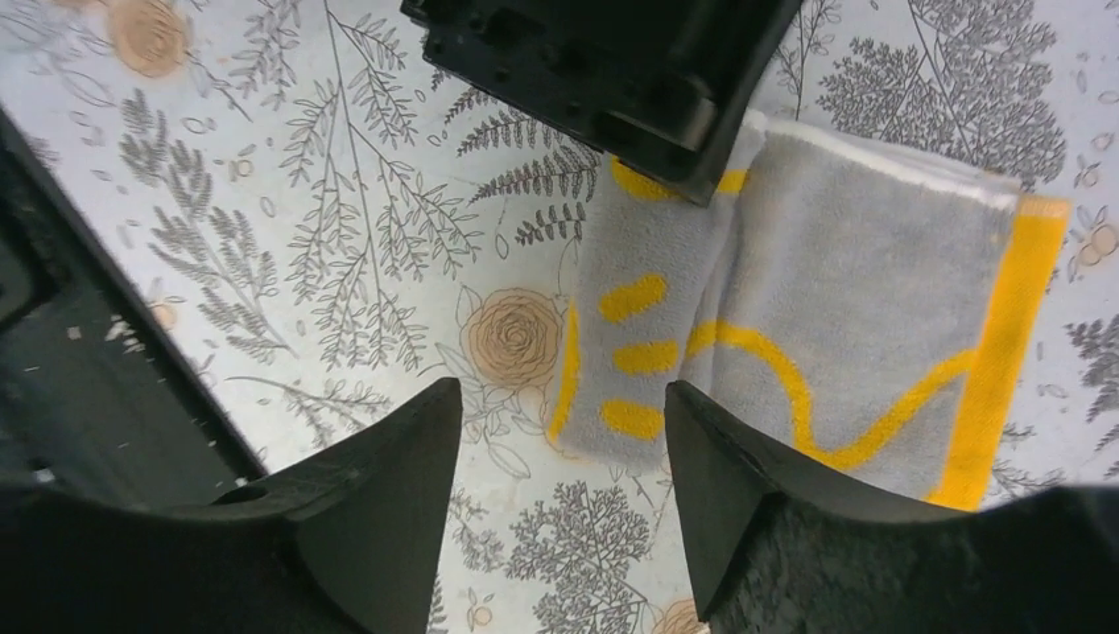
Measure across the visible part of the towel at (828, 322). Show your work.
Actual size ≈ 16.3 cm
Edges: (580, 264), (1018, 367)
Size in pixels = √((1018 - 580)² + (367 - 264)²) = 450 px
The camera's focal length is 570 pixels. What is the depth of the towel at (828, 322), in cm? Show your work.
Distance from the camera = focal length · actual size / size in pixels = 570 · 16.3 / 450 = 20.6 cm
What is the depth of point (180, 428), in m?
0.225
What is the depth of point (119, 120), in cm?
21.2
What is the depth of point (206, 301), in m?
0.220
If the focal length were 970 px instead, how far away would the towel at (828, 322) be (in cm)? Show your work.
Distance from the camera = focal length · actual size / size in pixels = 970 · 16.3 / 450 = 35.1 cm
